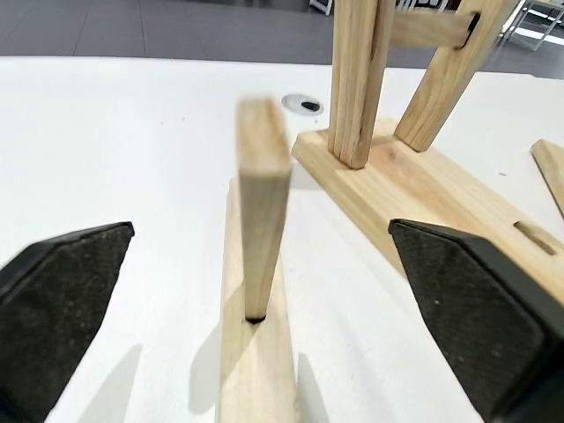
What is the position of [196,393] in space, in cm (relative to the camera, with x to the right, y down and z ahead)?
(-4.1, 8.5, 13.3)

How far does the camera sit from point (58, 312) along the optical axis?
6.4 cm

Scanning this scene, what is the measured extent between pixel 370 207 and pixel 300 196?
6.6 centimetres

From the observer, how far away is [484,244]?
0.066 m

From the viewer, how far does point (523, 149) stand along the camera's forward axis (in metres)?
0.411

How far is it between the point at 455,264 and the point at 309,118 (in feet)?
1.110

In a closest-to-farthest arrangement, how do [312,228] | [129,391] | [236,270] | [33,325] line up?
1. [33,325]
2. [129,391]
3. [236,270]
4. [312,228]

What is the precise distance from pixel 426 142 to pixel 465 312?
0.273 m

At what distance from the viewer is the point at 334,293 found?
187mm

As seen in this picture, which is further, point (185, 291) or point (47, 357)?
point (185, 291)

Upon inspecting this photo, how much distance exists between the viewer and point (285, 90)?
412mm

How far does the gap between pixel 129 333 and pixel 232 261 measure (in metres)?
0.069

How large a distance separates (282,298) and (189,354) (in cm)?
5.8

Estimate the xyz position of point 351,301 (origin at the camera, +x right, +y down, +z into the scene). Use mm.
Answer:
(49, 55, 184)

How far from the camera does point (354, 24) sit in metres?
0.170

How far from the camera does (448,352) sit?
0.070 meters

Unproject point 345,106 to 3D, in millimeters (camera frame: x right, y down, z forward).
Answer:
(52, -92, 211)

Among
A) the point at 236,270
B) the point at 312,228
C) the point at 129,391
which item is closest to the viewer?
the point at 129,391

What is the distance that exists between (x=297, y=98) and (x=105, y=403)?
0.404 m

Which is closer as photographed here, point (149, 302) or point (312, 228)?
point (149, 302)

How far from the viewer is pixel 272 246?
0.079m

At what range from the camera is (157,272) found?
176 millimetres
